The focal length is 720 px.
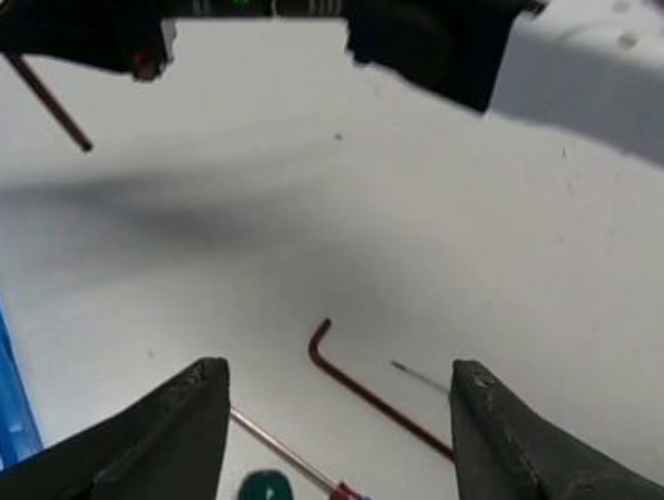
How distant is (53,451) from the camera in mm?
95

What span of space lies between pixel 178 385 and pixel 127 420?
0.063 feet

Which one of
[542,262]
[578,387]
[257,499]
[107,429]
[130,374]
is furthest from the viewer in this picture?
[542,262]

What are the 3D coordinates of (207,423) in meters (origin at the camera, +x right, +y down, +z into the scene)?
(-0.023, 0.032, 0.130)

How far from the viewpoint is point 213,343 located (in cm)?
48.8

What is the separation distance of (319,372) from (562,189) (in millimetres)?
319

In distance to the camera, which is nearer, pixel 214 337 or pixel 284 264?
pixel 214 337

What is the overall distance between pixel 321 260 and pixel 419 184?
128 mm

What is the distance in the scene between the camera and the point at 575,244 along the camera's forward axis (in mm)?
642

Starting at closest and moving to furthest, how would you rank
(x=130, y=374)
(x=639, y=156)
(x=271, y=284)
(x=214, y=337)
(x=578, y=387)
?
(x=639, y=156), (x=130, y=374), (x=214, y=337), (x=271, y=284), (x=578, y=387)

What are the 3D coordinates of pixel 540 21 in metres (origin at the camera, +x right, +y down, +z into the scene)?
(0.087, -0.095, 0.302)

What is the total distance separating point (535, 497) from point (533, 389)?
0.50 meters

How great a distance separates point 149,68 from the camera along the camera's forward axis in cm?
38.6

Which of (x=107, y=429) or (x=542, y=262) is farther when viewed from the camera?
(x=542, y=262)

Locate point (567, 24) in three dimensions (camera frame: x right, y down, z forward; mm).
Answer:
(98, -93, 300)

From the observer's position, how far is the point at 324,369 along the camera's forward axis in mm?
501

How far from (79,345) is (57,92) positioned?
0.21 metres

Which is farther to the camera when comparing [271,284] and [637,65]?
[271,284]

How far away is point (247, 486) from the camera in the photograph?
16.63 inches

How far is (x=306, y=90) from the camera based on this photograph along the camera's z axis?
25.14 inches

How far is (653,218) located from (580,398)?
0.24 metres

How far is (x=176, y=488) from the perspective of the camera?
0.11m

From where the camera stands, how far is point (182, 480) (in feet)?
0.36
